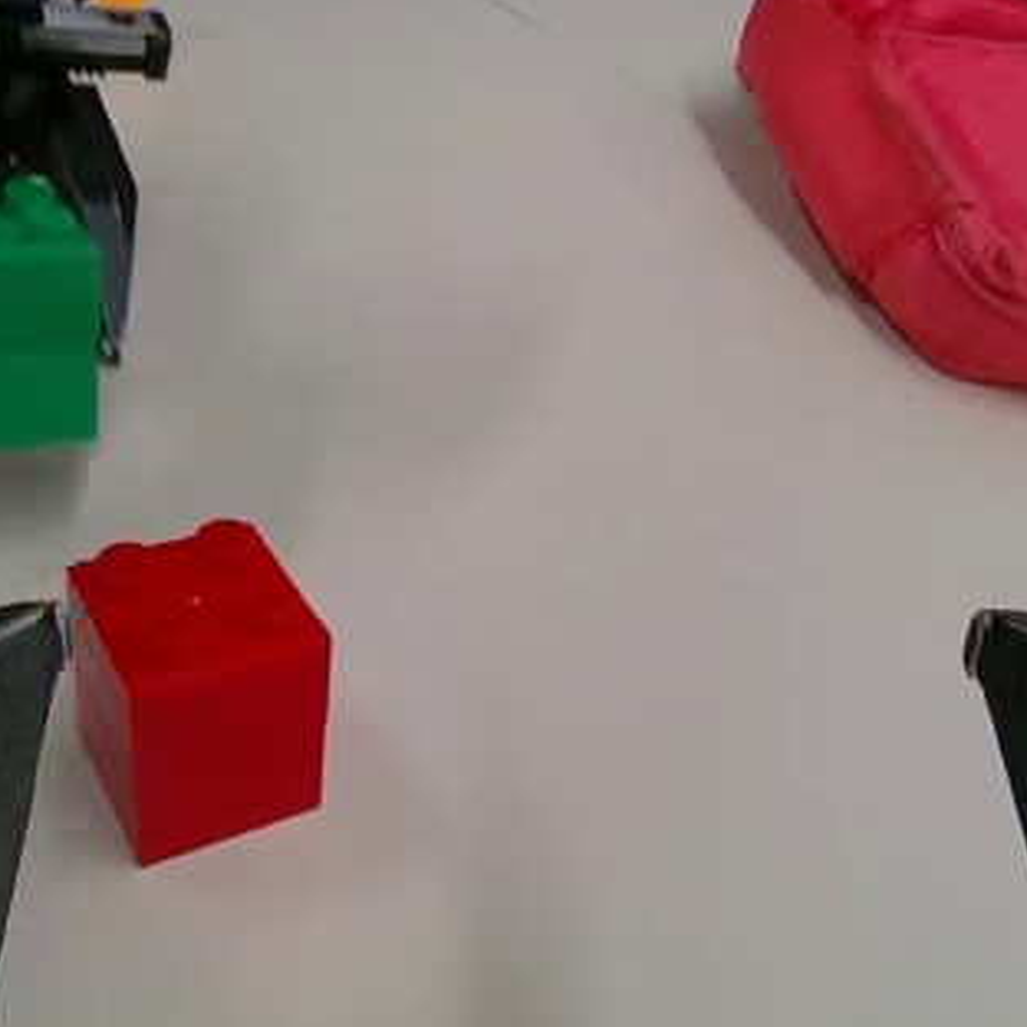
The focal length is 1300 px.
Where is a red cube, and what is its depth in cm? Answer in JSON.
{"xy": [199, 683], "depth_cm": 18.5}
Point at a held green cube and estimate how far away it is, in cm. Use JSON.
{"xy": [4, 307], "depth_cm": 22.1}
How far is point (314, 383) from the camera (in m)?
0.317
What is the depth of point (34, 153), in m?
0.277
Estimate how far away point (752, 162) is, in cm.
47.8
